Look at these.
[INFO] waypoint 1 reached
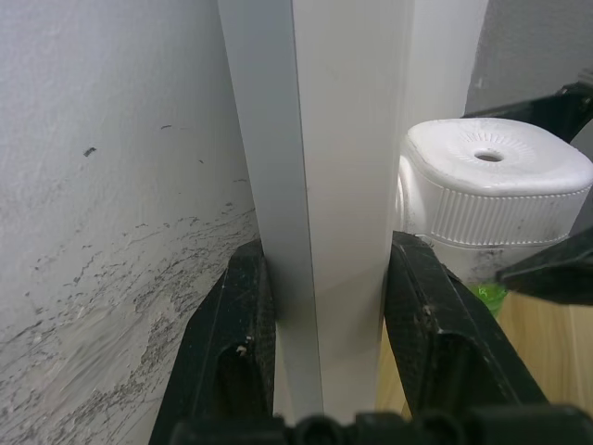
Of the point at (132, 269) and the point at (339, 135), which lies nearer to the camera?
point at (339, 135)
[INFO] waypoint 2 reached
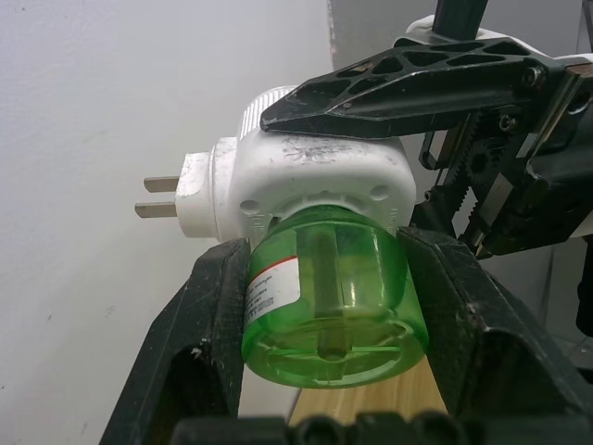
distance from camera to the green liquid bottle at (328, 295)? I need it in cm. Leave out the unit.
7.2
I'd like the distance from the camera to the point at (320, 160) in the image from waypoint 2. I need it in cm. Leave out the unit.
9.1
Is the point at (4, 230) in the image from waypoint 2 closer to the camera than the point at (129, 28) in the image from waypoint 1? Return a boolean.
False
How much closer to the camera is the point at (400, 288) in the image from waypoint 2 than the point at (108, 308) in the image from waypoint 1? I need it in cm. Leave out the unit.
3.7
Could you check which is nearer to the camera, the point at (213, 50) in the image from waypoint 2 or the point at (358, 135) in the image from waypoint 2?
point at (358, 135) in the image from waypoint 2
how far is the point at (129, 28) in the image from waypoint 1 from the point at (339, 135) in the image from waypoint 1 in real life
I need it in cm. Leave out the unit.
6.6
